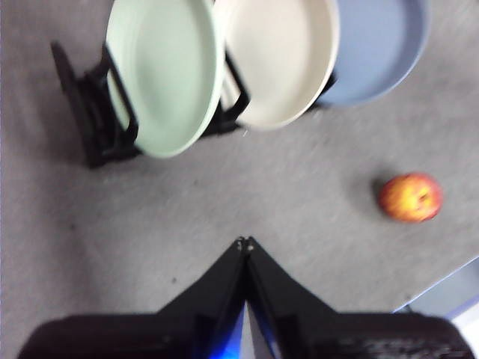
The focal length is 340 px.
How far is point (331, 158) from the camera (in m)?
0.510
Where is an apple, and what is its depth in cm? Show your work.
Position in the image: (411, 197)
Opposite edges: (409, 173), (409, 222)
Size in pixels = 222 - 173 = 49 px
Real size: about 6.7 cm
Distance = focal length * real size / size in pixels = 340 * 6.7 / 49 = 46.5 cm
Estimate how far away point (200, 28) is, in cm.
32.4
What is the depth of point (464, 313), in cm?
49.4
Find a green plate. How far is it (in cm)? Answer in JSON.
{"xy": [163, 73], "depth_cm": 37.8}
